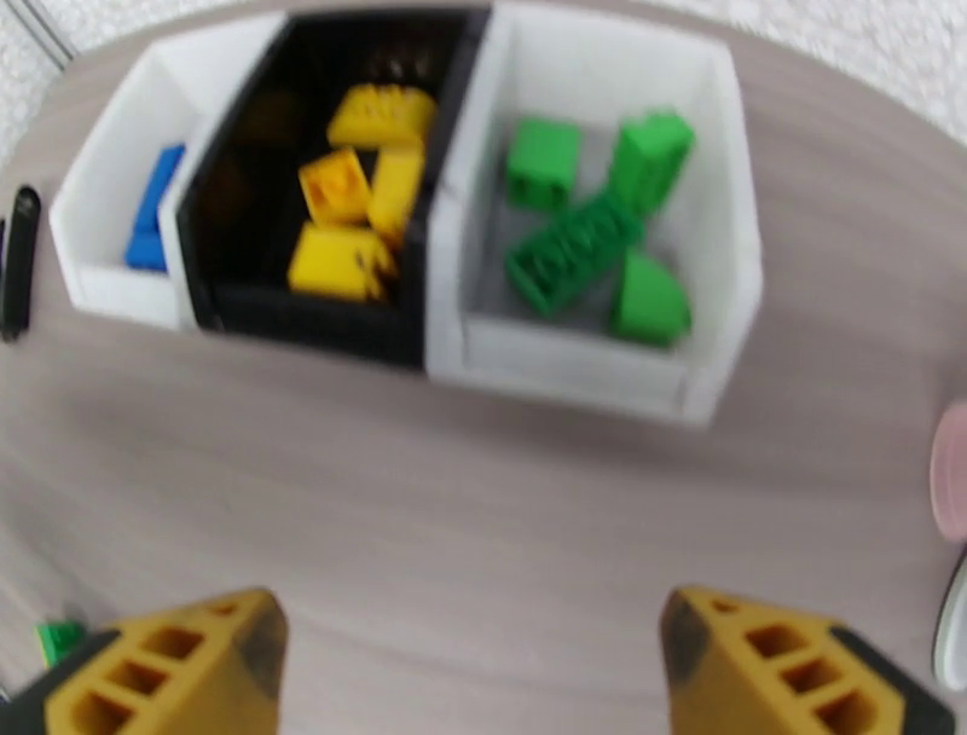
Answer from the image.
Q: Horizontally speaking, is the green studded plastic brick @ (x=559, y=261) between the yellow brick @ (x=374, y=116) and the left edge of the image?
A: no
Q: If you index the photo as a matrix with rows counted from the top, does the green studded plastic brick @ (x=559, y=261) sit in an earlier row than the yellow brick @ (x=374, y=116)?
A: no
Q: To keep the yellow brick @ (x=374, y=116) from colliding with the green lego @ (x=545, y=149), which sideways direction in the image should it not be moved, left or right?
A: right
